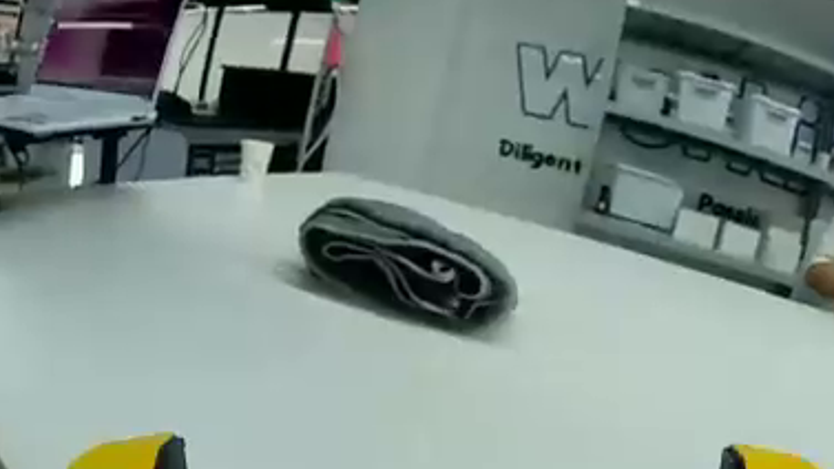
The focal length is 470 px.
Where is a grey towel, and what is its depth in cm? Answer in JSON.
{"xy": [394, 257], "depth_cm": 44.1}
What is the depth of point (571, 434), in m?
0.298
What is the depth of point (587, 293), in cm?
66.7
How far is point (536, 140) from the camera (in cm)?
281.1
